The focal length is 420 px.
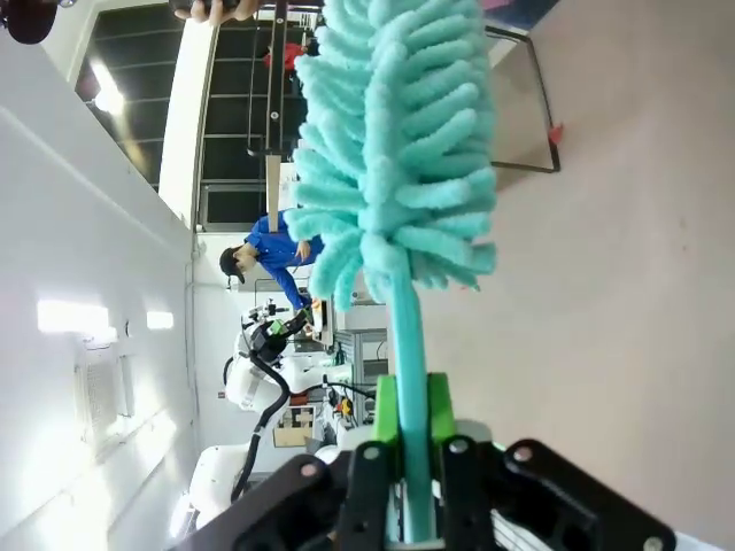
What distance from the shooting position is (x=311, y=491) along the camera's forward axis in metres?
0.092

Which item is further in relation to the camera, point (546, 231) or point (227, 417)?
point (227, 417)

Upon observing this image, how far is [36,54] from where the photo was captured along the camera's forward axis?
1603mm

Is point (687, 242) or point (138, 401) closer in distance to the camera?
point (687, 242)

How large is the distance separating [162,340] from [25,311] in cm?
276.9

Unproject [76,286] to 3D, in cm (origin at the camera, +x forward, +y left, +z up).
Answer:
(256.5, 205.5, -0.1)

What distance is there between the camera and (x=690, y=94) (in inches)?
9.89

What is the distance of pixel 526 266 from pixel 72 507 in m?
3.098

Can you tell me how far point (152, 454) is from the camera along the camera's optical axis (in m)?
3.910

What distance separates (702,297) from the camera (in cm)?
26.9

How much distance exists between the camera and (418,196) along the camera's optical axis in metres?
0.118

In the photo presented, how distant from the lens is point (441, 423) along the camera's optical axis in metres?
0.116

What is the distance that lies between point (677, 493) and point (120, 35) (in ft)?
21.343

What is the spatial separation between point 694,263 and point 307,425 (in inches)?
146.63

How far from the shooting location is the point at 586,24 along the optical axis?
36.3 centimetres

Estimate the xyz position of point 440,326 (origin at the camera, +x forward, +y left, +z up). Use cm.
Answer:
(85.3, -16.9, -8.4)

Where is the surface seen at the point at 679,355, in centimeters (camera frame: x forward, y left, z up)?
(29.4, -28.8, -6.2)

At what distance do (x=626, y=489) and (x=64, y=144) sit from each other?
318.5 cm

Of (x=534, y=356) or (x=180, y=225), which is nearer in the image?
(x=534, y=356)

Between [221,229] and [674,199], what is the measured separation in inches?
220.48

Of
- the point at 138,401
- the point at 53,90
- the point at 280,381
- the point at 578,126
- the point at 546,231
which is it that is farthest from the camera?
the point at 138,401

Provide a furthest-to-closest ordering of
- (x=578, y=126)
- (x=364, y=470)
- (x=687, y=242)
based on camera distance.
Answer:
(x=578, y=126), (x=687, y=242), (x=364, y=470)

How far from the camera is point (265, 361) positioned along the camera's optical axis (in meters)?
1.054
